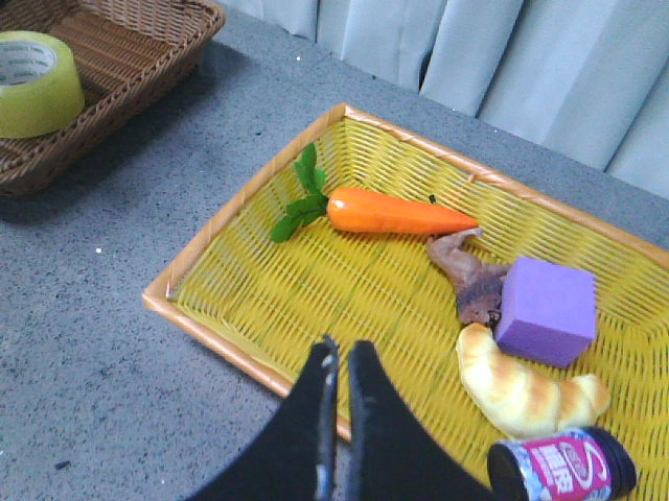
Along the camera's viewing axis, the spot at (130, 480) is 34 cm out.
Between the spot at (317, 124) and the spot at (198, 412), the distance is 27 cm.
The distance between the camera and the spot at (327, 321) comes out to 42 cm.
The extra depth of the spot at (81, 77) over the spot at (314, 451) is 50 cm.
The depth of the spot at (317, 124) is 48 cm.
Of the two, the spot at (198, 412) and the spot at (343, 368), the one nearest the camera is the spot at (343, 368).
